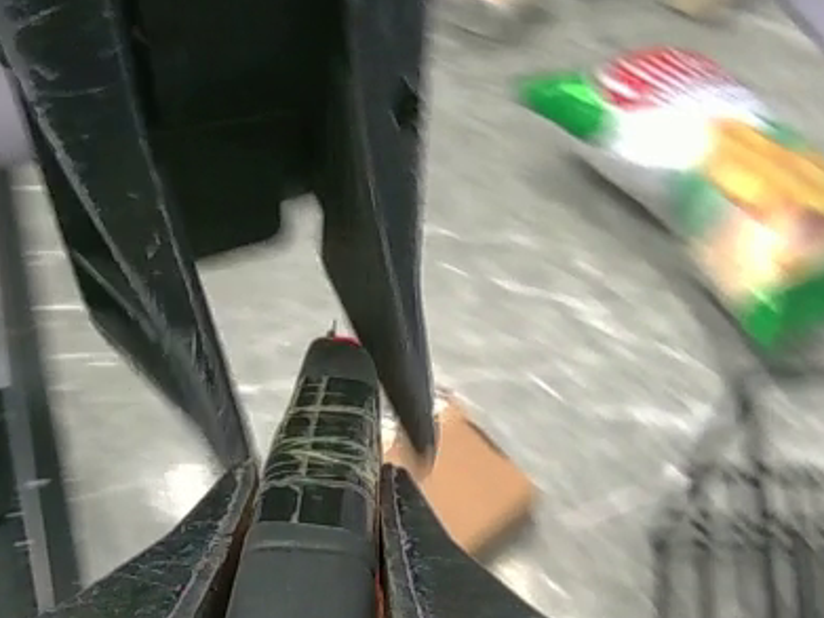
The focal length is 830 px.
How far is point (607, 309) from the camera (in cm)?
62.4
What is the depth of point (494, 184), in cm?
69.2
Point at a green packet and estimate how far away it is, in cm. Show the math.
Location: (780, 235)
Endpoints: (672, 229), (781, 123)
Size in pixels = √((781 - 672)² + (229 - 123)²) = 152 px
Physical size ≈ 10.2 cm
Depth = focal length · physical size / size in pixels = 830 · 10.2 / 152 = 55.7 cm
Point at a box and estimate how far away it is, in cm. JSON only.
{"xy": [481, 494], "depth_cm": 52.1}
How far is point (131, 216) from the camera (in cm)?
16.9
